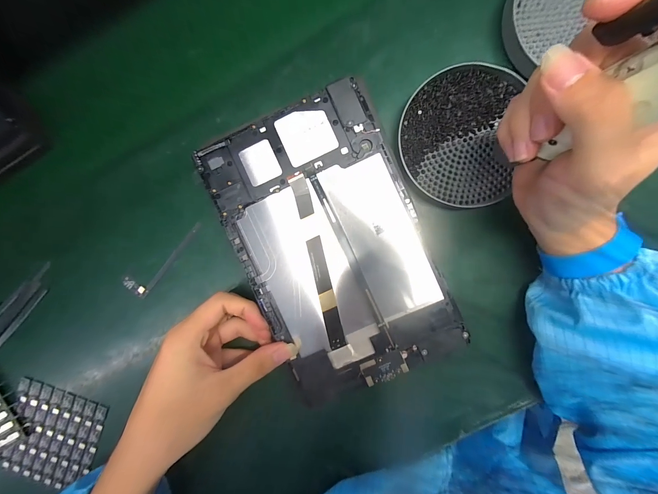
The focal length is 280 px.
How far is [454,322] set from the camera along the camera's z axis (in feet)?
0.768

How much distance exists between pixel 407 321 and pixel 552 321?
109mm

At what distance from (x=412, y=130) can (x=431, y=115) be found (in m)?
0.020

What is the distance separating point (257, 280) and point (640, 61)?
0.255 metres

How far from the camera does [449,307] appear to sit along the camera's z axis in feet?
0.769

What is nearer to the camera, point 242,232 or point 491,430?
point 242,232

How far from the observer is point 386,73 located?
0.257 meters

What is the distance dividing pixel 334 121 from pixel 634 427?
12.92 inches

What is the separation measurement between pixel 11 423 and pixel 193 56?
433 mm

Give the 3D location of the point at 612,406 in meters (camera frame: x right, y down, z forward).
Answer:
(0.215, 0.121, 0.215)

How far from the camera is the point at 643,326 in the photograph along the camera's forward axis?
0.587ft

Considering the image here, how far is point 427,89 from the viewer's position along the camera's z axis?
0.788ft

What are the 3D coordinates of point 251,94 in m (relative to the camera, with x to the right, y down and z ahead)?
(-0.073, -0.143, 0.266)

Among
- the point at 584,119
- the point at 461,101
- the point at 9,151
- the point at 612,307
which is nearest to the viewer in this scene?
the point at 584,119

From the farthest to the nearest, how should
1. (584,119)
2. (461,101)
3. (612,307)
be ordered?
1. (461,101)
2. (612,307)
3. (584,119)

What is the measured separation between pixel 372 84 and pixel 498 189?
14.5 cm

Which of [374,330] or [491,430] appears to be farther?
[491,430]

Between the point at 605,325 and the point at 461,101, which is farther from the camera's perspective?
the point at 461,101

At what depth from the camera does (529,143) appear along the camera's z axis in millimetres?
167

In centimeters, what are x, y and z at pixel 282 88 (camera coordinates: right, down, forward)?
(-4.3, -14.5, 25.9)

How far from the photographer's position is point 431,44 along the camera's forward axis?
0.255 metres

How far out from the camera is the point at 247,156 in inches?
9.47

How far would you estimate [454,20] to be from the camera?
25.1cm
